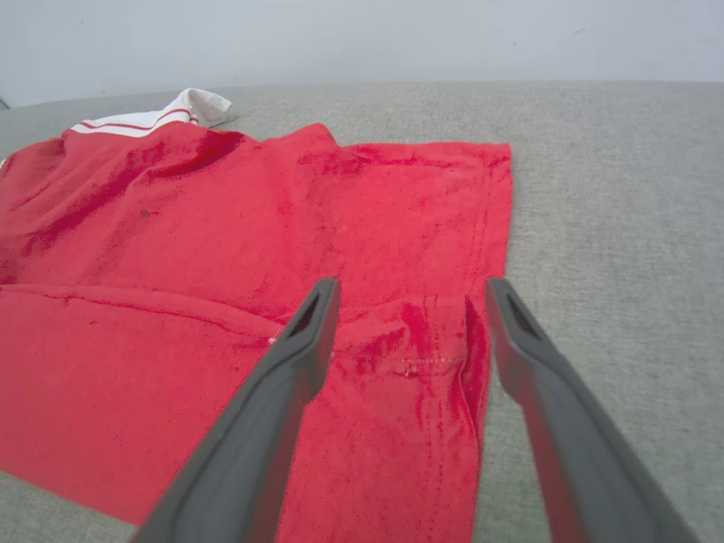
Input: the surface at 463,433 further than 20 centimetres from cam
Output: no
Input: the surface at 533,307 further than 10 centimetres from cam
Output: yes
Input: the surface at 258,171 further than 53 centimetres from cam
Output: no
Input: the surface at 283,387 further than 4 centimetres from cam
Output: yes
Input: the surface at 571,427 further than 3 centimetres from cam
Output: yes
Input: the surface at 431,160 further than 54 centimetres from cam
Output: no
